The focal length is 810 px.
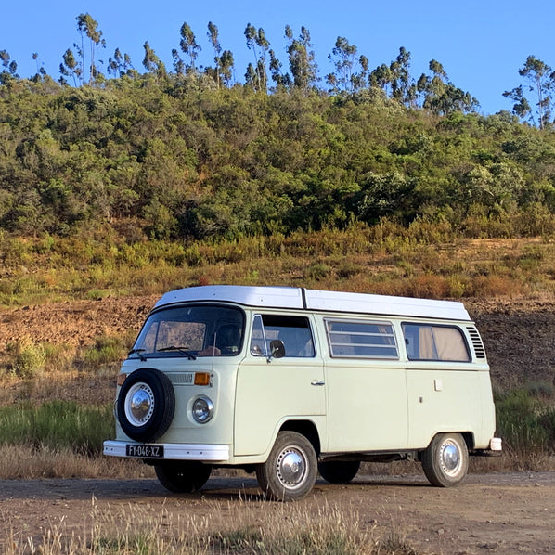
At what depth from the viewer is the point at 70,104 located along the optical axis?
70.7 meters

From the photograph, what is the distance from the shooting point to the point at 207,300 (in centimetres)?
941

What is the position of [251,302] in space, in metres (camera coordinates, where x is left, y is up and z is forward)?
(0.30, -0.28, 9.16)

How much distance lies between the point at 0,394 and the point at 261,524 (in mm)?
16022

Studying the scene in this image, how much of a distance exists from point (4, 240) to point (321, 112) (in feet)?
117

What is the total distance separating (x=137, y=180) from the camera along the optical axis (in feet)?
171

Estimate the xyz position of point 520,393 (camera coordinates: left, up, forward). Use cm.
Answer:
(-545, -260, 1811)

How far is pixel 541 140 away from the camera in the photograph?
200 ft

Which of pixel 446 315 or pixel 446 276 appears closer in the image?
pixel 446 315

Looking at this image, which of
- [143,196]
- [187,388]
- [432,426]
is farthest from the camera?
[143,196]

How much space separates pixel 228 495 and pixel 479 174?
3583cm

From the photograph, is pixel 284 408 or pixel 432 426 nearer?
pixel 284 408

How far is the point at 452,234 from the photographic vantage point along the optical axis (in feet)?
125

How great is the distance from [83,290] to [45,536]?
99.0 feet

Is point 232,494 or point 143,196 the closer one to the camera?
point 232,494

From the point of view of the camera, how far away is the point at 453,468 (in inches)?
430

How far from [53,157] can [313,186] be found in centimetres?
1844

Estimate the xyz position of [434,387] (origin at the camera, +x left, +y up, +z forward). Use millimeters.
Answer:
(-2096, -1466, 10742)

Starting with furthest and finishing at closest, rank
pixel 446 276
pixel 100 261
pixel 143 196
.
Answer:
pixel 143 196 → pixel 100 261 → pixel 446 276

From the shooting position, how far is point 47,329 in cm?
2853

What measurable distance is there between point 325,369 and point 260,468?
144 cm

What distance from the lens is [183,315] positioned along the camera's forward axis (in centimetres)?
963

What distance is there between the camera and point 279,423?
351 inches
